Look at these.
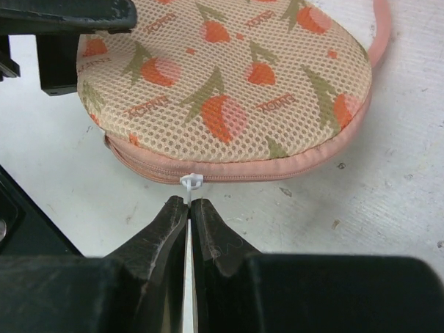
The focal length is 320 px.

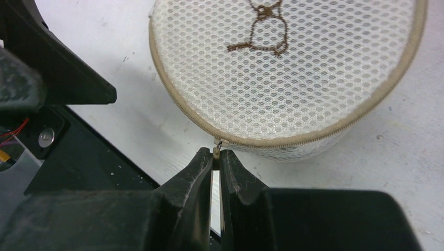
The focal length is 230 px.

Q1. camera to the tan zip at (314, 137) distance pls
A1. 124 millimeters or so.

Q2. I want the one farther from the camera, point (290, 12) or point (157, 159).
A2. Point (157, 159) lies farther out.

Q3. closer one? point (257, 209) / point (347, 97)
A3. I'd say point (257, 209).

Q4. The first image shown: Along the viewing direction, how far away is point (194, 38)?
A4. Depth: 185 millimeters.

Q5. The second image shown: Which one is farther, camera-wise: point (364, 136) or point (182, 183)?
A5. I'd go with point (364, 136).

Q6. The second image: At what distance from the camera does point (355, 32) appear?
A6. Roughly 125 millimeters from the viewpoint.

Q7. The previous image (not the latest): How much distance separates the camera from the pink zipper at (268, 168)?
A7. 147 millimeters or so.

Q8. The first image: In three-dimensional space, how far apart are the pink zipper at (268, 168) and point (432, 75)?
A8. Best guess: 170 millimeters.

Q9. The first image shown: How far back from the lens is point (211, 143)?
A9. I'd say 146 millimeters.

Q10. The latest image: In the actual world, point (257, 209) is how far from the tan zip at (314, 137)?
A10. About 95 millimeters.

